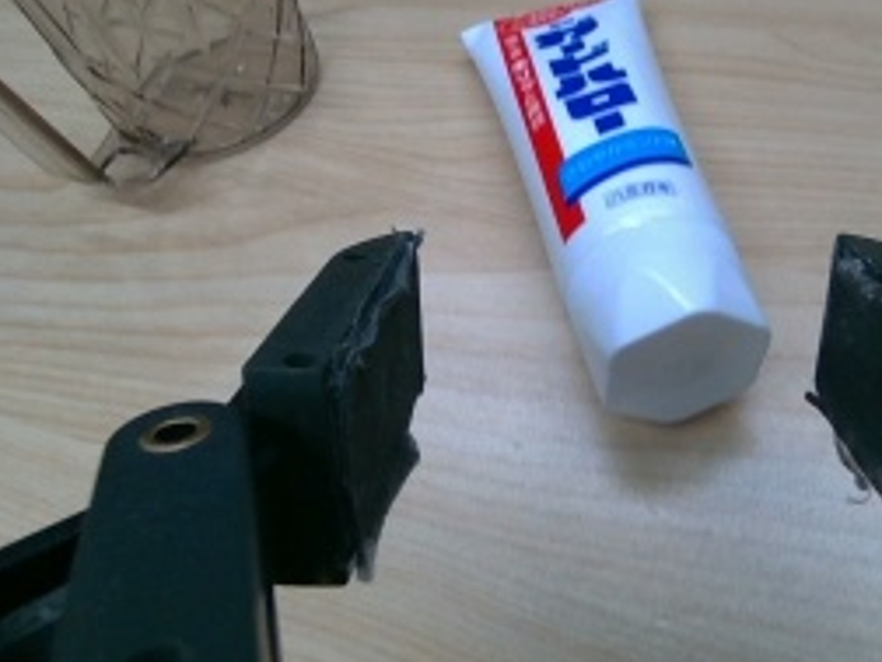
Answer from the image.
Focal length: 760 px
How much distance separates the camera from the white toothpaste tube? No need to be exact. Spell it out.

fourteen centimetres

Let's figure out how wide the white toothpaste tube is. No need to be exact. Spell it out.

four centimetres

